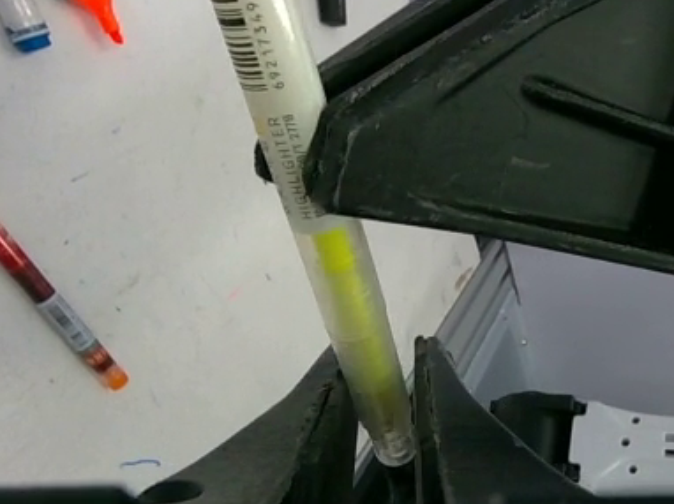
1. Judging from the image, how far is point column 491, row 37 from point column 514, row 118 (m)?
approximately 0.013 m
2. How far into the scene is point column 251, row 39, counting from the camera (m)?
approximately 0.086 m
3. Point column 286, row 212 — depth (m)?
approximately 0.102 m
4. Do you think point column 83, row 429 or point column 491, row 37 is closer to the camera?
point column 491, row 37
5. Please compare point column 514, row 118 and point column 96, row 207 and say which is nearer to the camera.
point column 514, row 118
